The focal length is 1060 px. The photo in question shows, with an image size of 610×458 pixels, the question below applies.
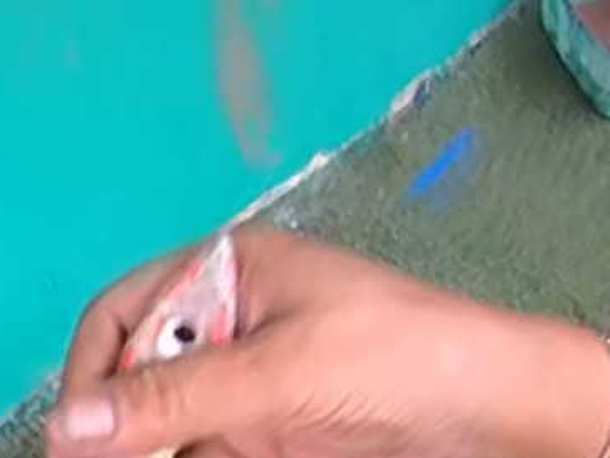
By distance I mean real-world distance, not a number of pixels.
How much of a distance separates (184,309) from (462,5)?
0.924 metres

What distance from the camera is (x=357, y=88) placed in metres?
1.067

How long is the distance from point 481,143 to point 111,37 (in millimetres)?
434

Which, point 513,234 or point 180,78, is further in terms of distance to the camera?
point 513,234

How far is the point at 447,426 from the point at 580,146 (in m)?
0.823

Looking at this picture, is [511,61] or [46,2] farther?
[511,61]

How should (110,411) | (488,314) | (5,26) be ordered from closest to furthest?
(110,411)
(488,314)
(5,26)

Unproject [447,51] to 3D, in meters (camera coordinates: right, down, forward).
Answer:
(0.157, -0.195, 1.152)

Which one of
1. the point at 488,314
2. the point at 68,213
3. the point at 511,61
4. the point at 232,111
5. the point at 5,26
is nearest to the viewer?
the point at 488,314

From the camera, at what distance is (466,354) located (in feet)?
0.931

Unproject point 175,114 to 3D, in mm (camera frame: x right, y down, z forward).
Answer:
(-104, -93, 877)

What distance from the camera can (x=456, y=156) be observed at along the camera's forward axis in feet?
3.465

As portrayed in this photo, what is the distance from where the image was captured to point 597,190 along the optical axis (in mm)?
1020

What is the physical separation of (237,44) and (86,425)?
653mm

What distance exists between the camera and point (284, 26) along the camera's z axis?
92.2cm

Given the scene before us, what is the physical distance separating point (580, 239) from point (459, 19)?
1.009 feet

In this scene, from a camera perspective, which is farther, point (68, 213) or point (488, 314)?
point (68, 213)

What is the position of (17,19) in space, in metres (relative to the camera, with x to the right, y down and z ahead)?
(-0.187, -0.137, 0.717)

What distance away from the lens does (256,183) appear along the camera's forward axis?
982 mm

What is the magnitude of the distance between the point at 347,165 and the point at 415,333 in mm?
778

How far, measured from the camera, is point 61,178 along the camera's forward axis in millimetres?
810

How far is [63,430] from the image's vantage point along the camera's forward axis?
0.264 m

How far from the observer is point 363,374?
0.886 ft
